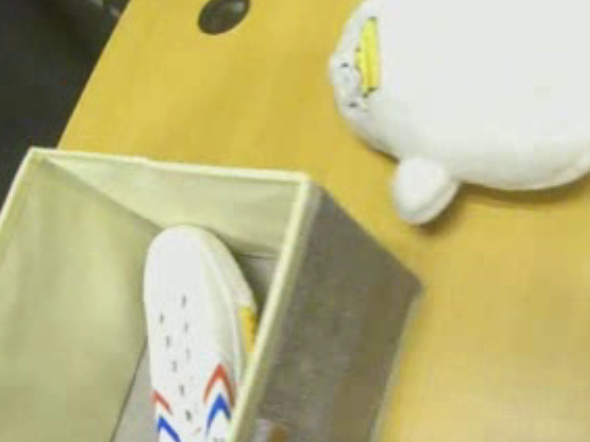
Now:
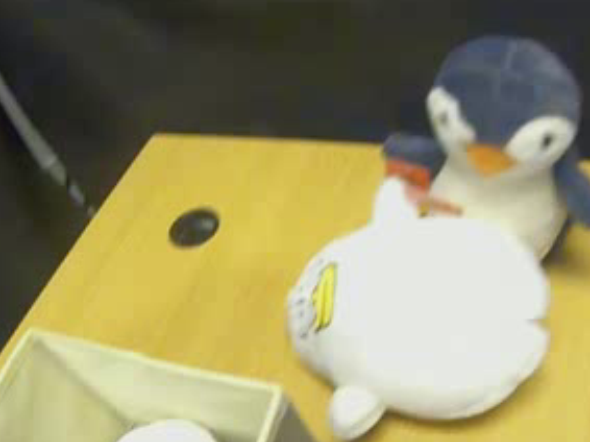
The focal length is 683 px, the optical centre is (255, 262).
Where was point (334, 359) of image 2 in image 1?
[390, 128]
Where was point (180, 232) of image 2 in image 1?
[209, 19]
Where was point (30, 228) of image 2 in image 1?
[69, 60]
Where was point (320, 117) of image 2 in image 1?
out of view
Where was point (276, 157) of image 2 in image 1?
out of view
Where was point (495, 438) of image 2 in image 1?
out of view
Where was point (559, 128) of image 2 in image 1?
out of view
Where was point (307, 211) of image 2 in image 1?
out of view
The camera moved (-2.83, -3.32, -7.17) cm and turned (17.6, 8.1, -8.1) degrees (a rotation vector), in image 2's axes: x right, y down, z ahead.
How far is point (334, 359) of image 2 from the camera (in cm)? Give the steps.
Same point in image 1: (390, 128)
Lens distortion: too large to triangulate
Depth by eye ≈ 45.5 cm
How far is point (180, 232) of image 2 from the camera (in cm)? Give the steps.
Same point in image 1: (209, 19)
Lens distortion: too large to triangulate
Depth by eye ≈ 72.1 cm
